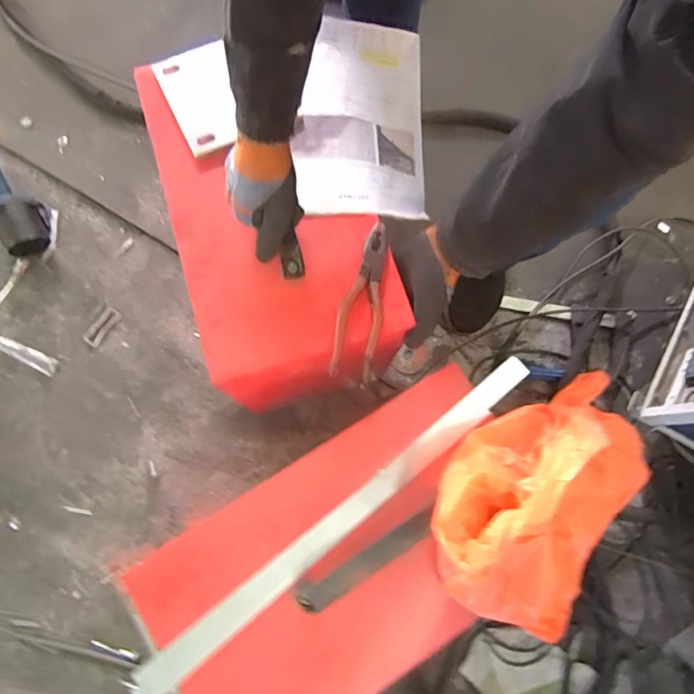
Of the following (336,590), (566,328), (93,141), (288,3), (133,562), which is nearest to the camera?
(288,3)

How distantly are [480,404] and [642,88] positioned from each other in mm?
331

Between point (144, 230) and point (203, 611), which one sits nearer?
point (203, 611)

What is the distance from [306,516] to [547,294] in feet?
2.242

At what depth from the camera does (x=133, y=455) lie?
86.5cm

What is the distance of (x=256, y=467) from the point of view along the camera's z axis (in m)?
0.853

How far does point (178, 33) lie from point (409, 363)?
922mm

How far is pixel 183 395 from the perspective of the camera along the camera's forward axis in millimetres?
873

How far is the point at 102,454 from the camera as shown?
86.4 centimetres

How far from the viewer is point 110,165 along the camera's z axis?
98.6cm

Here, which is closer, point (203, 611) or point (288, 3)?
point (288, 3)

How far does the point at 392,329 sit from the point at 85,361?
0.654m

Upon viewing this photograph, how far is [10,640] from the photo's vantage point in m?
0.788

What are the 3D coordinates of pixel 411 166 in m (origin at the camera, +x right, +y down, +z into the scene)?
(0.088, -0.248, 0.629)

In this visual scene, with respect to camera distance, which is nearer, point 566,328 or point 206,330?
point 206,330

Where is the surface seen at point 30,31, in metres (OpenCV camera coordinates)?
(-0.691, -0.689, 1.011)

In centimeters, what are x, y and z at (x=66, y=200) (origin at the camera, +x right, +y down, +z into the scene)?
(-58.7, -30.6, 96.1)

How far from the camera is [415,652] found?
0.485 metres

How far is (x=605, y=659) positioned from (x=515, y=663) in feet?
0.511

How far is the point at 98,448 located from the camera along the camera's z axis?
0.864 metres

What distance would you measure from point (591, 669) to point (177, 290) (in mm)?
1032

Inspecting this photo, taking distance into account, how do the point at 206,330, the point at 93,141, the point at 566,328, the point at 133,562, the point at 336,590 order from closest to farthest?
the point at 336,590 → the point at 206,330 → the point at 133,562 → the point at 566,328 → the point at 93,141

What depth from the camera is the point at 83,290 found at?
0.930 m
